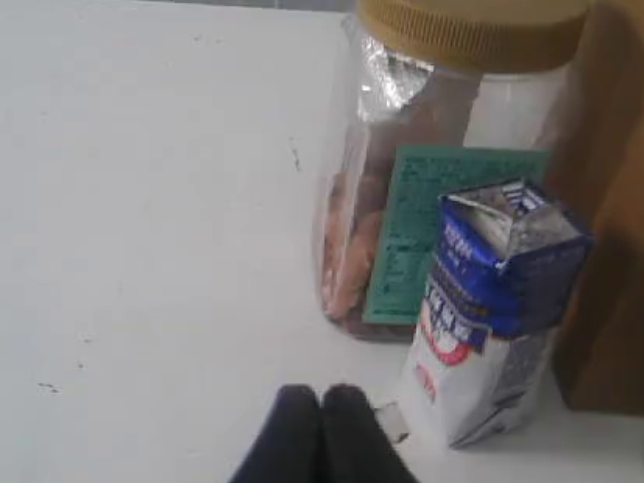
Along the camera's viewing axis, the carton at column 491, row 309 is 10.8 inches out.
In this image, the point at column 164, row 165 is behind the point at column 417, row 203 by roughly 6.0 inches.
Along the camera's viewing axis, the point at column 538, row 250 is 10.6 inches out.
